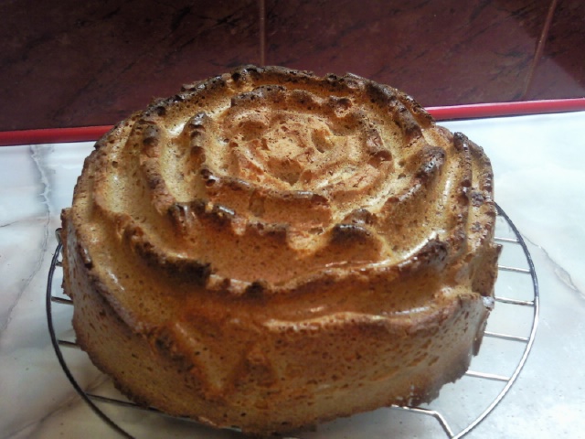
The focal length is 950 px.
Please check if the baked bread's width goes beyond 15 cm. Yes.
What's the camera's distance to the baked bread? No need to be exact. The depth is 53 cm.
